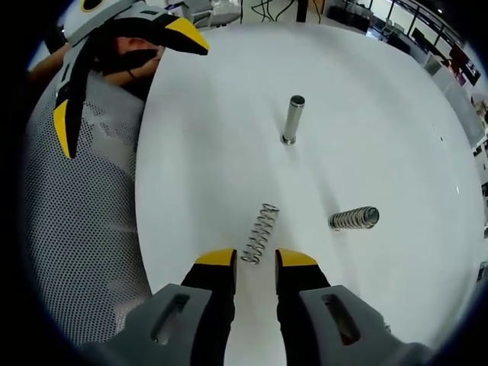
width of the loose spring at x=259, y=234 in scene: 1.7 centimetres
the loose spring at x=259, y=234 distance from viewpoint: 13.3 centimetres
